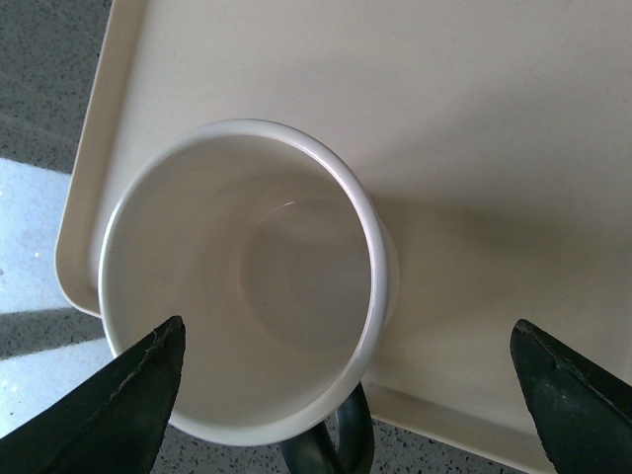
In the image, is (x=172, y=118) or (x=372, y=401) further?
(x=172, y=118)

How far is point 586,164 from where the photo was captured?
0.17 metres

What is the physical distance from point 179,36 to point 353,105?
12.1 centimetres

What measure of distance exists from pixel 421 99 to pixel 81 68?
223 mm

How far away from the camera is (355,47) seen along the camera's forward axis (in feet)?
0.66

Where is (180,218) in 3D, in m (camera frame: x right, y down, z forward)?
(-0.050, -0.008, 0.145)

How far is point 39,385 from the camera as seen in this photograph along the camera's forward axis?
9.65 inches

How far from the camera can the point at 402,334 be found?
0.595 feet

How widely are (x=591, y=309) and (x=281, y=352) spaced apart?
0.447ft

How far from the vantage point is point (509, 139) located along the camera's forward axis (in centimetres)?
17.6

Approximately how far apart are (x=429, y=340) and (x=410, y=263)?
36 millimetres

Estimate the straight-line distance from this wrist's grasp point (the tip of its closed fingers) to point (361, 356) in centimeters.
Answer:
0.9

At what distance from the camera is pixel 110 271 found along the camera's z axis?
0.414 feet

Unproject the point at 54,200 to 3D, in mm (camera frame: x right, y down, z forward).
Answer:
(-171, -27, 255)

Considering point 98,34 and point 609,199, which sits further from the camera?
point 98,34

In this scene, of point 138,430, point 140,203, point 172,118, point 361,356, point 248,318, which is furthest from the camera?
point 172,118

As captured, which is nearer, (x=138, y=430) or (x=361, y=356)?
(x=138, y=430)

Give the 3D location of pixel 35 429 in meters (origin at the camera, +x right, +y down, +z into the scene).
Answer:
(-0.045, 0.030, 0.062)

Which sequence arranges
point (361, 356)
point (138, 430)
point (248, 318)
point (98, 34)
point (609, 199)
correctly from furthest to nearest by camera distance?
point (98, 34)
point (248, 318)
point (609, 199)
point (361, 356)
point (138, 430)

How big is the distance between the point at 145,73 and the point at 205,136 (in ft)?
0.52

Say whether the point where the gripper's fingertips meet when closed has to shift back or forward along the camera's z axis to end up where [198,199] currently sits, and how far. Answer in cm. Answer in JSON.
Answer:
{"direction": "forward", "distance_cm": 4.7}

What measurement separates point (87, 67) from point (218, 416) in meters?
0.25

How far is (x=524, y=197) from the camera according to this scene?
0.17 metres

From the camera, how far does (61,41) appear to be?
0.874 feet

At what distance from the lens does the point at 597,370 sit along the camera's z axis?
3.11 inches

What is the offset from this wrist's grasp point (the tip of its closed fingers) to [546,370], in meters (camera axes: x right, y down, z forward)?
(0.043, 0.006, -0.014)

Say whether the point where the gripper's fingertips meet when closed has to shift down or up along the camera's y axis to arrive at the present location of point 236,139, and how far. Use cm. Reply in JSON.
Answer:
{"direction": "up", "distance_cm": 5.4}
